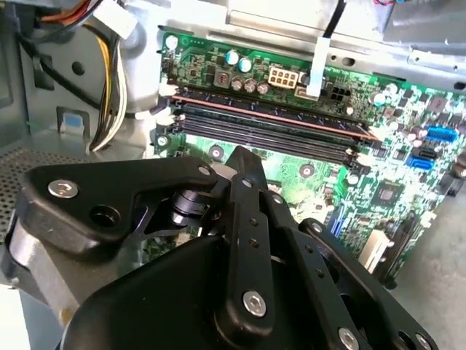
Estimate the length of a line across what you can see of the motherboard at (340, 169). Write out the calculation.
True span ≈ 23.9 cm
Edge pixels: (157, 127), (454, 195)
Span in pixels = sqrt((454 - 157)^2 + (195 - 127)^2) = 305 px
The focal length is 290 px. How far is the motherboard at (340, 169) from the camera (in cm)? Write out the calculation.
Depth = focal length * true span / span in pixels = 290 * 23.9 / 305 = 22.7 cm
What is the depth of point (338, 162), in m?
0.22
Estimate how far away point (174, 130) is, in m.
0.21
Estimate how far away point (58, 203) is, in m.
0.07
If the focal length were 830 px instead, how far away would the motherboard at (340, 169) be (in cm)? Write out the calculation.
Depth = focal length * true span / span in pixels = 830 * 23.9 / 305 = 65.0 cm
